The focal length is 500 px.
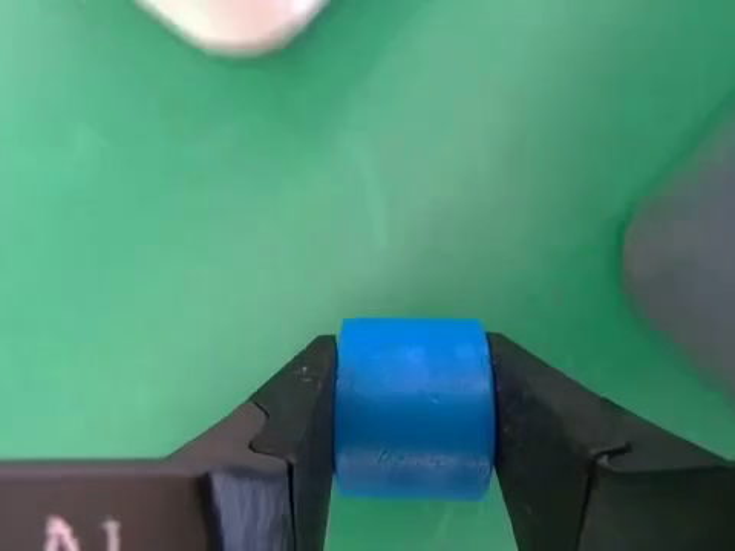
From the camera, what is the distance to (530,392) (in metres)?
0.079

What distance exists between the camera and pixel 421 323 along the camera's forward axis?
0.317 ft

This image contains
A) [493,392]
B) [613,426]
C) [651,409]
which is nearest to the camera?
[613,426]

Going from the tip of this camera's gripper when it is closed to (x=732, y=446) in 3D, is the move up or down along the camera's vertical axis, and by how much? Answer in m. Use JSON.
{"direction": "down", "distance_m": 0.022}

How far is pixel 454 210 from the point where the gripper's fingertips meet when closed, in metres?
0.045

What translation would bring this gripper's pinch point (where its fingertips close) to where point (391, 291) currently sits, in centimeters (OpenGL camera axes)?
(-0.2, 1.6, -1.8)

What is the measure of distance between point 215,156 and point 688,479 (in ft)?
0.405

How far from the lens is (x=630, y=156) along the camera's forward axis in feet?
0.437

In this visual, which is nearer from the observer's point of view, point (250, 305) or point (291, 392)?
point (291, 392)

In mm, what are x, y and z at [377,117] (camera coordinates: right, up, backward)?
(3, 43, -135)

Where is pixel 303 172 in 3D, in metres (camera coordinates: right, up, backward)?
(-0.017, 0.028, -0.133)

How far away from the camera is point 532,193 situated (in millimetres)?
132

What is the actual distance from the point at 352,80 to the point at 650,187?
8.5 cm

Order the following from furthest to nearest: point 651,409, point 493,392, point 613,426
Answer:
point 651,409, point 493,392, point 613,426

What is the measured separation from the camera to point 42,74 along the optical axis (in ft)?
0.450

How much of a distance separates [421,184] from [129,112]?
83 millimetres

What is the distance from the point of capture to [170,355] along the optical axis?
0.409ft

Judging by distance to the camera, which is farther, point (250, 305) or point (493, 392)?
point (250, 305)

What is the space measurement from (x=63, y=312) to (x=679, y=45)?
181mm

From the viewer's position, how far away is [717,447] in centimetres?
12.2

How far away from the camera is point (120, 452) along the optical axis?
121 mm

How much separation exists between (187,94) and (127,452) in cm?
9.6

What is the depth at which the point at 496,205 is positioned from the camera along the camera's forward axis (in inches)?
5.16

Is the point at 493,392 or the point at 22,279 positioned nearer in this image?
the point at 493,392

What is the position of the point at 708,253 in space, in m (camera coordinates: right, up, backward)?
(0.088, 0.006, -0.128)

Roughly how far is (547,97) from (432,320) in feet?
0.254

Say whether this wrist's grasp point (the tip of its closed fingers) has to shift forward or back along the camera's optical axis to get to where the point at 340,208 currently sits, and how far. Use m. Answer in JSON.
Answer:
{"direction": "forward", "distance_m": 0.022}
